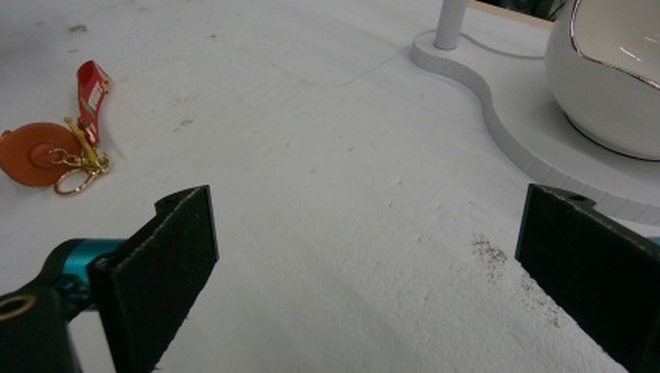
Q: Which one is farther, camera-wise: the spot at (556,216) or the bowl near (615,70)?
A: The bowl near (615,70).
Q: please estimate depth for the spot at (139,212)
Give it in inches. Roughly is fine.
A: 8 inches.
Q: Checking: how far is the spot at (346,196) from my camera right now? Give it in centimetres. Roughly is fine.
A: 20 centimetres.
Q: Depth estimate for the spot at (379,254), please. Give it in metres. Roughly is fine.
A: 0.18 metres.
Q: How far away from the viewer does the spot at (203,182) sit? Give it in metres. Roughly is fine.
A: 0.21 metres.
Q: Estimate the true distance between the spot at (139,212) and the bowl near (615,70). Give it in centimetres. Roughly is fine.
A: 27 centimetres.
